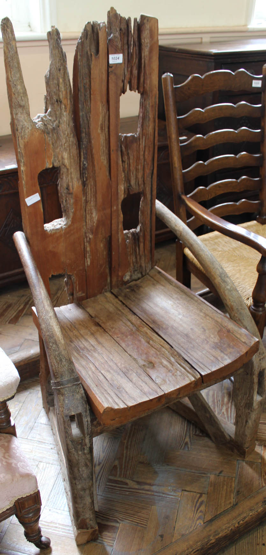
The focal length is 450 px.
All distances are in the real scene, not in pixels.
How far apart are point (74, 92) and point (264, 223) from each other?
1089 millimetres

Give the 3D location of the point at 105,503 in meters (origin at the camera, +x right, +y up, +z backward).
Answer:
(-0.09, -0.70, -1.41)

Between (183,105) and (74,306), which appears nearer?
(74,306)

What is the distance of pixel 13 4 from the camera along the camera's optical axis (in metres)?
2.45

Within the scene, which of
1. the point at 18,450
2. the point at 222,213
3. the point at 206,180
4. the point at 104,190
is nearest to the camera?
the point at 18,450

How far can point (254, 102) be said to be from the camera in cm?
247

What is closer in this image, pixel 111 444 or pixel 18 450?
pixel 18 450

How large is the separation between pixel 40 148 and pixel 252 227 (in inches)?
42.1

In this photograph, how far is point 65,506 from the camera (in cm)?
140

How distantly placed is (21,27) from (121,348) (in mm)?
2081

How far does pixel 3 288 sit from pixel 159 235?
93cm

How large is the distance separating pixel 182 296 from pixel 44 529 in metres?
0.82

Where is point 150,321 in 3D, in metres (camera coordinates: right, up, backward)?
(0.05, -0.13, -1.37)

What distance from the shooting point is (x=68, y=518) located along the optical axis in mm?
1370

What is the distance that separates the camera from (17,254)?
2.21 meters

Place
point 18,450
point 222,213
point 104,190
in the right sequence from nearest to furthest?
point 18,450 < point 104,190 < point 222,213

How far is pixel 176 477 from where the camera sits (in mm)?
1483

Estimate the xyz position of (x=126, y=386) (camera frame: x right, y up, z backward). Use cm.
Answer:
(-2, -27, -114)

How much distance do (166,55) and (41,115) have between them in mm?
1615

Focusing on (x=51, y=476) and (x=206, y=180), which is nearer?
(x=51, y=476)

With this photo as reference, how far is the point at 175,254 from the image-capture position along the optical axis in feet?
8.91

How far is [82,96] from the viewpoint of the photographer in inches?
49.3

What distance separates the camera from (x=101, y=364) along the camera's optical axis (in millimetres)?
1218
